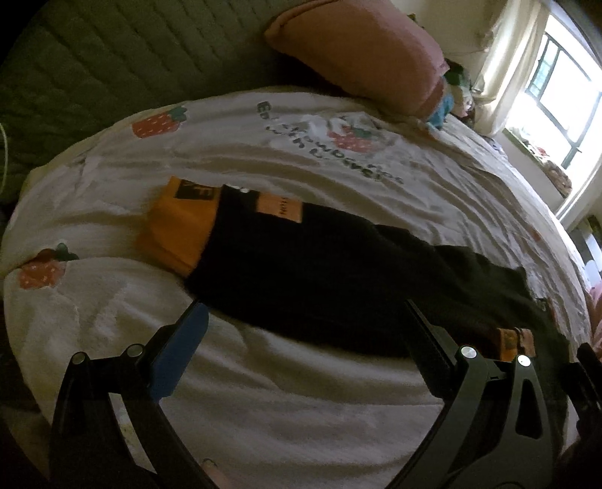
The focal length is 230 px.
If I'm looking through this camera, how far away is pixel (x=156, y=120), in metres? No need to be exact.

0.22 metres.

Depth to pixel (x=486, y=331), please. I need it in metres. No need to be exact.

0.17 metres.

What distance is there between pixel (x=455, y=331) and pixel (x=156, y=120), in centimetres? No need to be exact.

40 centimetres.

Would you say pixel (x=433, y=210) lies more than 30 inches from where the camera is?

No.

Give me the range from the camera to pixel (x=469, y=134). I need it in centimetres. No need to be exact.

97 centimetres.

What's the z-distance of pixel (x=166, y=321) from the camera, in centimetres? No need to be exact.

12 centimetres.

